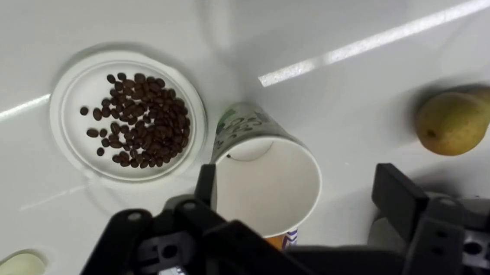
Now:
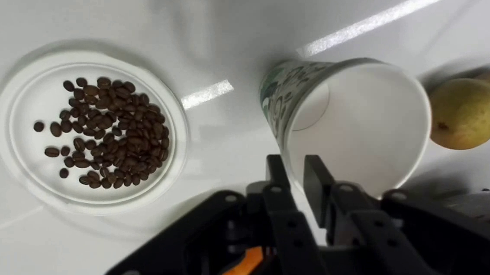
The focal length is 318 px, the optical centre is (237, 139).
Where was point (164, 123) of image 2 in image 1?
[187, 115]
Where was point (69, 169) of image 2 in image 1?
[105, 149]
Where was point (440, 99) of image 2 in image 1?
[431, 109]
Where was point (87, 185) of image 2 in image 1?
[118, 163]
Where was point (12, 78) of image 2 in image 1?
[68, 70]
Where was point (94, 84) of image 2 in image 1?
[132, 78]
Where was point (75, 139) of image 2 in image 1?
[112, 123]
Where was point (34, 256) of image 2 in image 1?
[69, 221]
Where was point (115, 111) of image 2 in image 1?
[147, 102]
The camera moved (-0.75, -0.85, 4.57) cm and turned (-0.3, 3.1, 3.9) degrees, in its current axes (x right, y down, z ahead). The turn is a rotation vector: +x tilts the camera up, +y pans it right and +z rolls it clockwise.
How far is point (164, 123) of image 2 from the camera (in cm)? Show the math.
Match in image 1: (187, 115)
Lens distortion: small
With the camera's turn undone = (187, 115) rotated by (0.3, -3.1, -3.9) degrees = (168, 117)
Shift in y = 117 - 123 = -6 px, too small to triangulate
Estimated depth ~ 28.0 cm
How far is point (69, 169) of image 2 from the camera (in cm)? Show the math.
Match in image 1: (105, 149)
Lens distortion: small
With the camera's turn undone = (105, 149) rotated by (0.3, -3.1, -3.9) degrees = (85, 157)
Shift in x = 85 - 69 = 16 px
Pixels from centre = 85 - 237 = -152 px
Depth = (focal length * move right - pixels from centre * move ahead) / shift = (318 * (-0.75) - (-152) * 4.57) / 16 = (-238.5 - (-694.64)) / 16 = 456.14 / 16 = 28.5 cm
